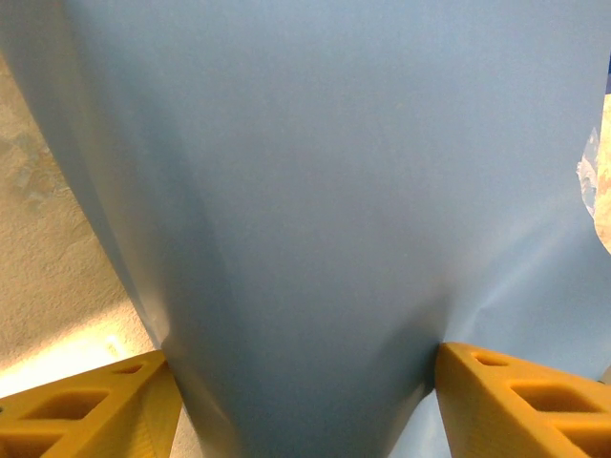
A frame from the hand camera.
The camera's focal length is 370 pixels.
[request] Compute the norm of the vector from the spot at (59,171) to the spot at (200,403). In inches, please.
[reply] Best guess: 2.7 in.
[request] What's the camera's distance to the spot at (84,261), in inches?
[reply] The spot at (84,261) sits about 4.0 in away.
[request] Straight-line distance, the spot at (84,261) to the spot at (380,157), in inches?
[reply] approx 3.4 in
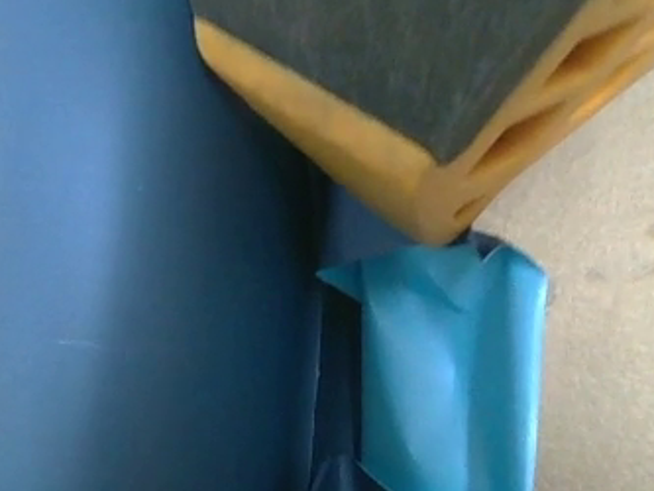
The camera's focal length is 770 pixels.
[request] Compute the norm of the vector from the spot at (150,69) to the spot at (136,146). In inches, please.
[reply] Best guess: 0.4 in.
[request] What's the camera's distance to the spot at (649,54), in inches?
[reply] The spot at (649,54) sits about 3.4 in away.
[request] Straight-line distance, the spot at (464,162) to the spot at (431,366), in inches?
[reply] approx 1.7 in
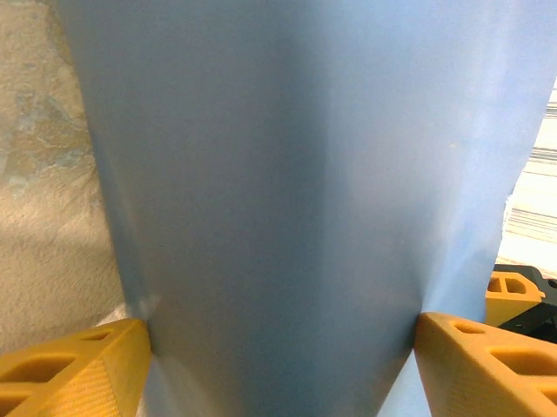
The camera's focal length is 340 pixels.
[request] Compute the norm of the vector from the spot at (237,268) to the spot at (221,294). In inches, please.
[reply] Best guess: 0.3 in.
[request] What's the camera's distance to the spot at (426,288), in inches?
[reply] The spot at (426,288) sits about 4.1 in away.
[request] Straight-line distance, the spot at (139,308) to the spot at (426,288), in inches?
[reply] approx 3.4 in
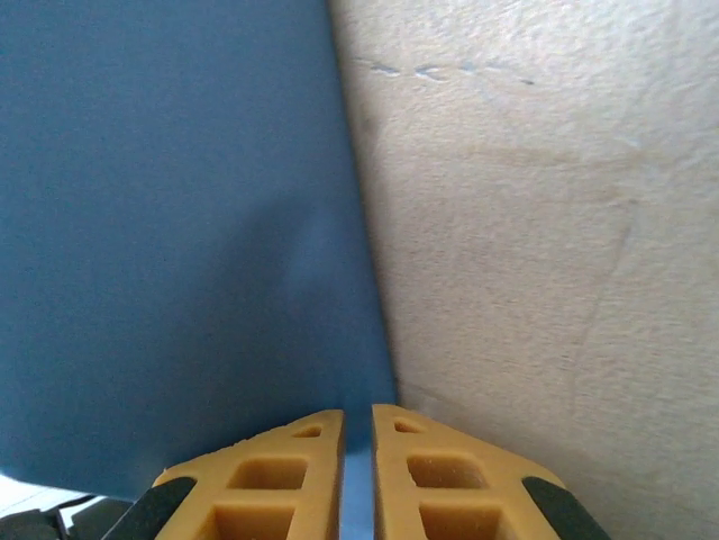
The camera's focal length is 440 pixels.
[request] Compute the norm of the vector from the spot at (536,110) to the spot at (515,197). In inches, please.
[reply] Best guess: 0.5 in.
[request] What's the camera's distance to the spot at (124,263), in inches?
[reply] The spot at (124,263) sits about 3.3 in away.
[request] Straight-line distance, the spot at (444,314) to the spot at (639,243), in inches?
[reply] approx 1.4 in
